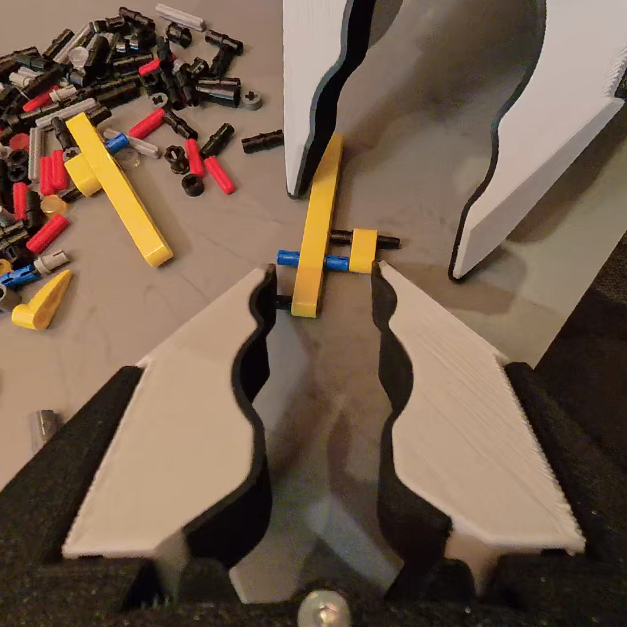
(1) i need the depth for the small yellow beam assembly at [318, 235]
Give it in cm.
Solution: 15.9 cm
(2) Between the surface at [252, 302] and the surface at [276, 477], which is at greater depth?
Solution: the surface at [276, 477]
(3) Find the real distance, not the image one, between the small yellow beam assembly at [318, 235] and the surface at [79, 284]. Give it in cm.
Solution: 8.4 cm
